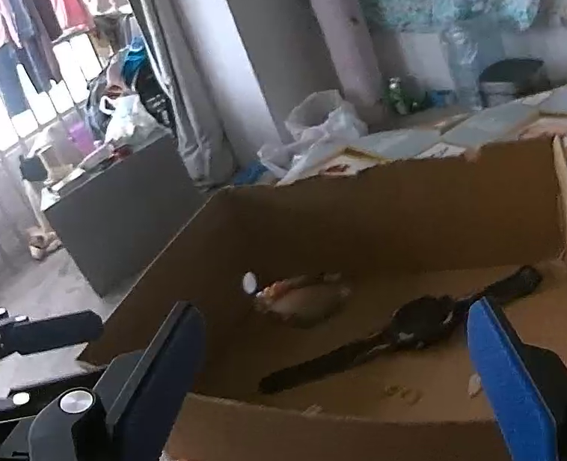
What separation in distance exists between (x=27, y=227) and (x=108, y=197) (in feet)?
3.799

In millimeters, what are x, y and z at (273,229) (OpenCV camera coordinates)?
(-9, -1, 429)

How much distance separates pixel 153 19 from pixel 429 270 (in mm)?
1735

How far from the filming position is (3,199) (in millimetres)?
2218

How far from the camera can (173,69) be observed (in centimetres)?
182.0

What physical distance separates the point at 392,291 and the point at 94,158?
57.61 inches

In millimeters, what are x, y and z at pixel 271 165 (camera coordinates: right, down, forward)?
(-49, -247, 1756)

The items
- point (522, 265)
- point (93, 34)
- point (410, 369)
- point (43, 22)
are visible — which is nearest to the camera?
point (410, 369)

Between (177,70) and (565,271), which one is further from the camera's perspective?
(177,70)

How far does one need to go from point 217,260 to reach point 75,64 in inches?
103.36

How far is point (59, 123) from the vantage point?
241.3cm

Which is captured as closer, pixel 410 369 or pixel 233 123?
pixel 410 369

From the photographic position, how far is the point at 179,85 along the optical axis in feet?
6.109

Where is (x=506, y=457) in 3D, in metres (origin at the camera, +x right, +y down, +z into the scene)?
(0.087, 0.095, 0.156)

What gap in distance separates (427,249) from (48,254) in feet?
7.675

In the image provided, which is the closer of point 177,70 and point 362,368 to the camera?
point 362,368

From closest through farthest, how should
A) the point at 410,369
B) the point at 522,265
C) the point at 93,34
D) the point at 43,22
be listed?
the point at 410,369 < the point at 522,265 < the point at 43,22 < the point at 93,34

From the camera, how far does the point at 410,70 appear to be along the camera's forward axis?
2.017m

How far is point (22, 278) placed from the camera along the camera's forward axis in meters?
2.104

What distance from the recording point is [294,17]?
1.960 metres

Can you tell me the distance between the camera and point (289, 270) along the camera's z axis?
1.483ft

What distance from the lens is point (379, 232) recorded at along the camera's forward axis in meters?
0.384

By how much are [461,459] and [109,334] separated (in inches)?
9.39
